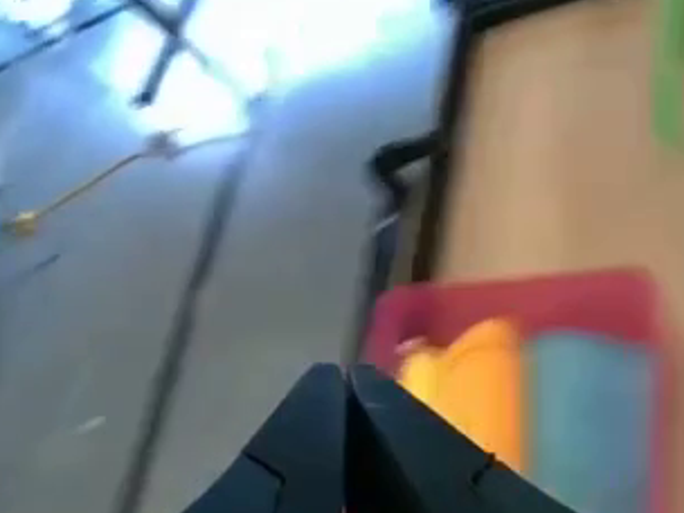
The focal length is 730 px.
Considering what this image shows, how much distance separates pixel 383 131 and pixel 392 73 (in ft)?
0.686

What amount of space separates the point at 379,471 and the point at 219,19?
2955mm

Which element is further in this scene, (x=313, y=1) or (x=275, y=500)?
(x=313, y=1)

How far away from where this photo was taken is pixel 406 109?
2.024 metres

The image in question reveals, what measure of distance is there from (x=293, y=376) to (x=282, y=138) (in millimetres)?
819

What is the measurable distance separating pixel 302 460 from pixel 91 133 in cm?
312.5

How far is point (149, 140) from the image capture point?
267.9 cm

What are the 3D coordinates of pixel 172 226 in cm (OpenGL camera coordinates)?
(-55.7, 9.8, -233.3)

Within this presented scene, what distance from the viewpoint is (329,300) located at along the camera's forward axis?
5.979 ft

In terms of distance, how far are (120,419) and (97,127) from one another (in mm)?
1424

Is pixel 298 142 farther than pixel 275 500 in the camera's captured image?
Yes

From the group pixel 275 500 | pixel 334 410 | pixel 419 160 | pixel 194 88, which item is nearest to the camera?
pixel 275 500

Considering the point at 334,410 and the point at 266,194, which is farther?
the point at 266,194

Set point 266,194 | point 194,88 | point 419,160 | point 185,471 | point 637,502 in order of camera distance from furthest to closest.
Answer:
point 194,88, point 266,194, point 185,471, point 419,160, point 637,502

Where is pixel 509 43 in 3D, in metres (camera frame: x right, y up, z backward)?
(0.149, 0.192, -0.677)

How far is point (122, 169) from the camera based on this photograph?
268.5cm

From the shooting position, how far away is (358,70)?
7.271ft

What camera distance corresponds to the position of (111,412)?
2.056 m

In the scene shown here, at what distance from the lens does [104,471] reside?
6.383 ft

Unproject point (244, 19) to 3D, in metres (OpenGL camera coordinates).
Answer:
(-0.376, 0.894, -2.735)

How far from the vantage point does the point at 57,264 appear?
102.65 inches

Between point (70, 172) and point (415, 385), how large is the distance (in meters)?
2.689

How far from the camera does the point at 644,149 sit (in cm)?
54.9
